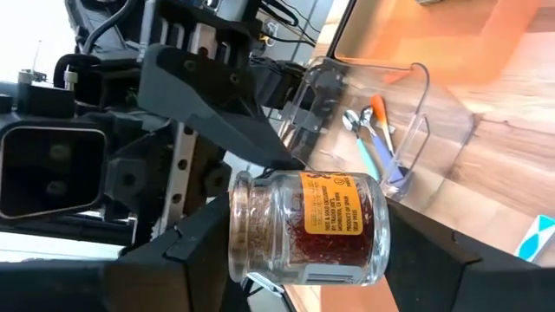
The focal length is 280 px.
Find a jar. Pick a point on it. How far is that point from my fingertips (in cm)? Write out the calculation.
Where the fingertips would meet: pixel (306, 205), depth ≈ 10.9 cm
Jar: pixel (309, 224), depth ≈ 8.2 cm
Forward = object depth − fingertip depth = 8.2 − 10.9 = -2.7 cm
Right of the fingertips ≈ -0.2 cm
Down from the fingertips ≈ 0.1 cm
Distance = √(forward² + right² + down²) = √((-2.7)² + (-0.2)² + 0.1²) = 2.7 cm
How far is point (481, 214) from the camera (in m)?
0.29
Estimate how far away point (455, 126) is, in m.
0.34
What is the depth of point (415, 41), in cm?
42.8
